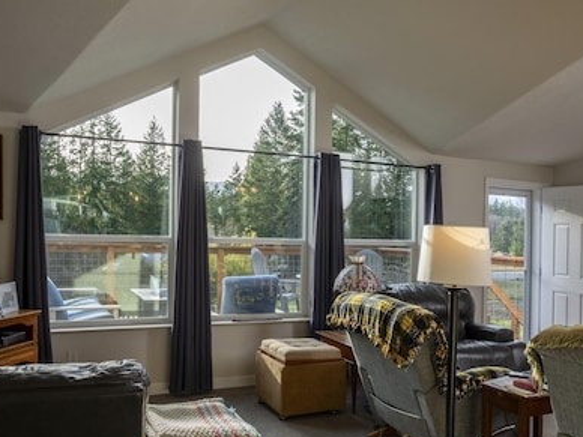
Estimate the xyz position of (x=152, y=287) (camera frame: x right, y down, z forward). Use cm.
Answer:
(-115, 57, 467)

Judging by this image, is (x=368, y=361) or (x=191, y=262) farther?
(x=191, y=262)

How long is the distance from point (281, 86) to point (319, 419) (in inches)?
117

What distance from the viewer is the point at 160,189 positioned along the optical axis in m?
4.72

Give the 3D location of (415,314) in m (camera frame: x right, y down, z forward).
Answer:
(0.63, 0.49, 2.86)

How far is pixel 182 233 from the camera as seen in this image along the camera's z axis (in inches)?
177

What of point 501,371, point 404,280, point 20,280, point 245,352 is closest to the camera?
point 501,371

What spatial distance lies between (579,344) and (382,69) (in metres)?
3.33

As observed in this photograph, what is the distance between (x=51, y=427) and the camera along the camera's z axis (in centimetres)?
170

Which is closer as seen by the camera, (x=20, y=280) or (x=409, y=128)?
(x=20, y=280)

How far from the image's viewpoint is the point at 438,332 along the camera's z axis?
2.84 metres

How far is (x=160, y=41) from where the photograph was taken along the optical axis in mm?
4109

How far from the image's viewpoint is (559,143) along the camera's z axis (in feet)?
18.4

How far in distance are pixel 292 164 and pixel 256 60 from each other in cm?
98

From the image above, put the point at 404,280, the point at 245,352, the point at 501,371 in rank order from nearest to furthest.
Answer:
the point at 501,371 < the point at 245,352 < the point at 404,280

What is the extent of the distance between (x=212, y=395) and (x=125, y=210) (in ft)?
5.39

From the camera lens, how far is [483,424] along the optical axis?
292cm

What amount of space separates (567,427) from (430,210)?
11.3 feet

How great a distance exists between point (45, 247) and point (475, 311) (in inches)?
147

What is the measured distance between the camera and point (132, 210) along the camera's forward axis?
15.2ft

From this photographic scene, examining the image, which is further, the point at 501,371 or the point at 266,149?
the point at 266,149

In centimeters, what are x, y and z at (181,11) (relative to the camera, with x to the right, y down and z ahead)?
(-70, -131, 371)

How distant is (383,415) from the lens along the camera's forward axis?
3422 mm
